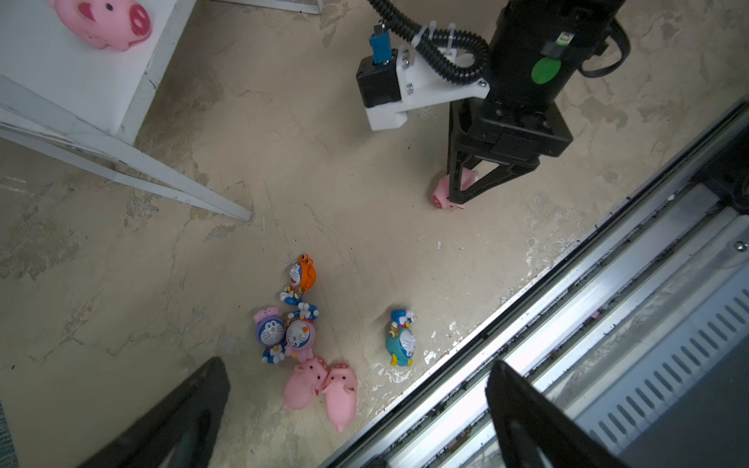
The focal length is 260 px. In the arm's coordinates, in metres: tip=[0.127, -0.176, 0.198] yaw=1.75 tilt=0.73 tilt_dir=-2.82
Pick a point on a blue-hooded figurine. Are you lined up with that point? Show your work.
Blue-hooded figurine: pixel (401, 339)
Going straight down, the gripper lands at: (380, 325)
Gap right in the picture ~ 0.021 m
Gap up in the picture ~ -0.009 m
Picture right, in the arm's axes = (cos(yaw), sin(yaw)) = (cos(1.75), sin(1.75)) = (-0.178, 0.984)
Picture up, in the arm's axes = (-sin(yaw), cos(yaw)) = (-0.984, -0.178)
Move = gap right * picture right + gap up * picture up = 0.021 * (-0.178, 0.984) + (-0.009) * (-0.984, -0.178) = (0.005, 0.022) m
Goal = tip + move = (0.127, -0.176) + (0.005, 0.022) = (0.132, -0.154) m
Distance to move = sqrt(0.005**2 + 0.022**2) = 0.023 m
Lined up (within 0.02 m)? 0.023 >= 0.02, so no
